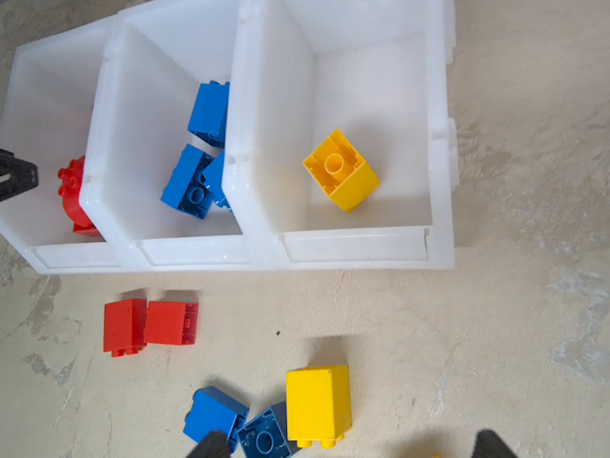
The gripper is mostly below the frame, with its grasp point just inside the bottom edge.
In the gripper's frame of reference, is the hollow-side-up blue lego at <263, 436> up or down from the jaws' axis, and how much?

Down by 13.4 cm.

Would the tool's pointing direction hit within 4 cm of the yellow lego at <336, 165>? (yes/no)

Yes.

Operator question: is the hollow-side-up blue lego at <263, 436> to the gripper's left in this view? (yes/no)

Yes.

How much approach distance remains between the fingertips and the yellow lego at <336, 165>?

~18.0 cm.

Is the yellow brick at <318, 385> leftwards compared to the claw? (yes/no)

Yes.

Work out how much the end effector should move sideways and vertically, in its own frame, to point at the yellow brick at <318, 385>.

Left by 1.8 cm / down by 9.0 cm.

